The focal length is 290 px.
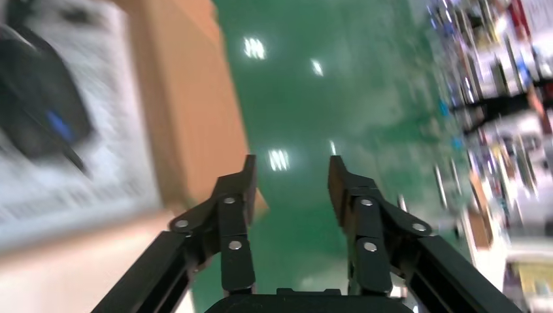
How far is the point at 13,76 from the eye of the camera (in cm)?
21.0

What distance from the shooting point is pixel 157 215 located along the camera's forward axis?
281 millimetres

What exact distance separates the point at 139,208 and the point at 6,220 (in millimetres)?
91

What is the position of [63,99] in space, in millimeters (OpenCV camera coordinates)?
(-172, -46, 229)

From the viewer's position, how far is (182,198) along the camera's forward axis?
286 mm

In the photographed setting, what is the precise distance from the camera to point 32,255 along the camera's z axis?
0.714 ft

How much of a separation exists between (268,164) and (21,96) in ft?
0.91

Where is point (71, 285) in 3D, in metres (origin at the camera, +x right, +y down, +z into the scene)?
(-0.167, 0.105, 0.230)

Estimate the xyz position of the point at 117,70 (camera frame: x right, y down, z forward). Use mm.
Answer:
(-154, -84, 276)

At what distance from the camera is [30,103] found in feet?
0.70

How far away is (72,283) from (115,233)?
0.05 meters

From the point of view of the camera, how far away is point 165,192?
0.934 feet

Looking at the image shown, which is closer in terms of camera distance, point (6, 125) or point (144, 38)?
point (6, 125)

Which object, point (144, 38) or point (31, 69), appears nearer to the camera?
point (31, 69)

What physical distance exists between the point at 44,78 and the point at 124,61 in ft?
0.24

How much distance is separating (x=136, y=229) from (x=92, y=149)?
0.274 ft

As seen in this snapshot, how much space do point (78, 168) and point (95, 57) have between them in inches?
4.16

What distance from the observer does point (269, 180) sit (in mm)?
410

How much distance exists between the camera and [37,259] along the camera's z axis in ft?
0.72

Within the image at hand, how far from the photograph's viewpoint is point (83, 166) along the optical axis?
0.24 m

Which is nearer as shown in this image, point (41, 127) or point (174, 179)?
point (41, 127)
